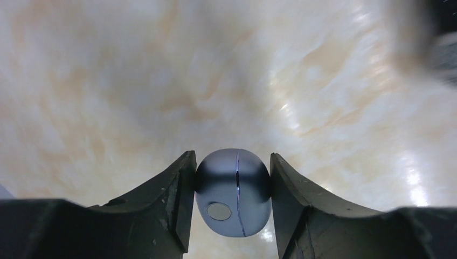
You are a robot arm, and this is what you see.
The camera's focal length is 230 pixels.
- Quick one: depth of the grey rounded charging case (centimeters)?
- approximately 12.5 cm
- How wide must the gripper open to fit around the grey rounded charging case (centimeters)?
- approximately 4.3 cm
